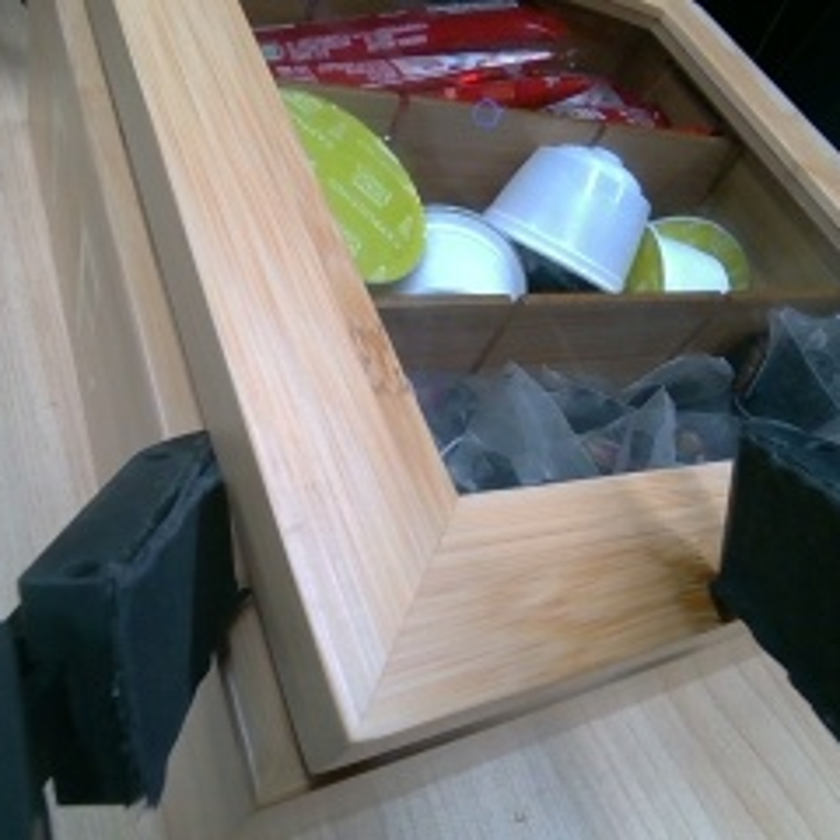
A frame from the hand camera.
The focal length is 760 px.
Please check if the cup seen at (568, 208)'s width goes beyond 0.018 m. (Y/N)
Y
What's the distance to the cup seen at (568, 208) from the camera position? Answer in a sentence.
The depth is 0.207 m.
